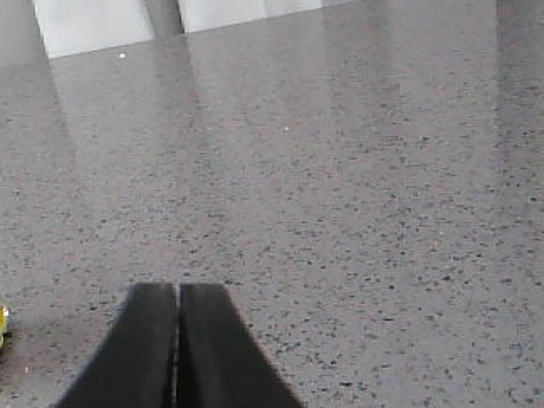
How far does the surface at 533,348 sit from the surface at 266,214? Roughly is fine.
15cm
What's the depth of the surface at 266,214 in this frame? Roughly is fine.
41cm
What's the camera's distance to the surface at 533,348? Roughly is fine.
29cm
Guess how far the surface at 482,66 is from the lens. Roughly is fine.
53cm
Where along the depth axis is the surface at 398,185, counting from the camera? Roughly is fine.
41cm
